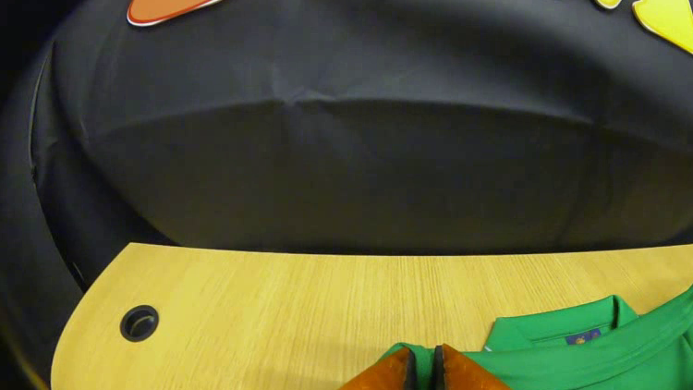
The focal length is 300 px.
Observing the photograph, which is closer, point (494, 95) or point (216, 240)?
point (494, 95)

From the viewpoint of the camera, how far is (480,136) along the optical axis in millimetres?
237

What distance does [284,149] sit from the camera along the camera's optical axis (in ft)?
0.895

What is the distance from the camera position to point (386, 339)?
0.195 m

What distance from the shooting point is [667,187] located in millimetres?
209

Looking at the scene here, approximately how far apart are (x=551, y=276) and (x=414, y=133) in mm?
210

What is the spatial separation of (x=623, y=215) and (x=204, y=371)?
47.4 cm

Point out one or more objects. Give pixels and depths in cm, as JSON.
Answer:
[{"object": "wooden table", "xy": [261, 327], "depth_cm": 21.6}]

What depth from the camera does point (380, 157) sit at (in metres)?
0.262

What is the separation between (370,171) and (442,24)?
0.164 metres

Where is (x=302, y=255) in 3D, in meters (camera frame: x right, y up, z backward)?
(-0.049, -0.071, -0.308)

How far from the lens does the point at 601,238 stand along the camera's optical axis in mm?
260

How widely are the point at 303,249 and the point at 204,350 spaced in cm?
16.6

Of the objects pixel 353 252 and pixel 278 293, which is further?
pixel 353 252

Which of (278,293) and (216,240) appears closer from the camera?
(278,293)

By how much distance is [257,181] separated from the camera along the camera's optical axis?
292 millimetres

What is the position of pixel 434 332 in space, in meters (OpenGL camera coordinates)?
(0.062, -0.119, -0.195)

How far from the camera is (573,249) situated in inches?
10.76
